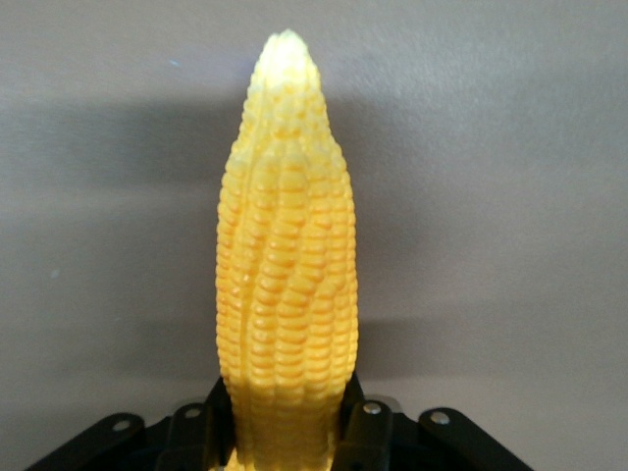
<question>Check: the corn nearer than 0.21 m to camera? Write 1 for yes and 0 for no.</question>
<answer>1</answer>
<question>Tell me how far into the scene pixel column 545, row 423 sits, measured from the camera. Give it in metres.</question>
<answer>About 0.169 m</answer>
<question>Which lies at the greater depth: pixel column 539, row 179 or pixel column 351, row 238?</question>
<answer>Pixel column 539, row 179</answer>
